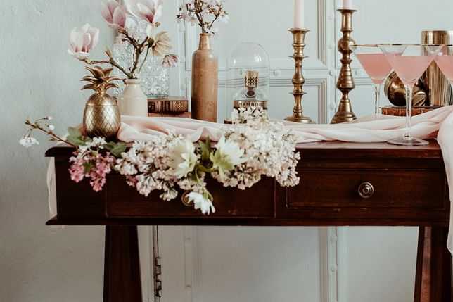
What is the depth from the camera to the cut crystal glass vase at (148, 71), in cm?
155.1
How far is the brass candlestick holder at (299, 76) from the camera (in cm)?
152.5
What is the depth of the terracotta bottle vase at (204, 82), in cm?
148.2
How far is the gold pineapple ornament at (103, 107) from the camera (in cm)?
122.4
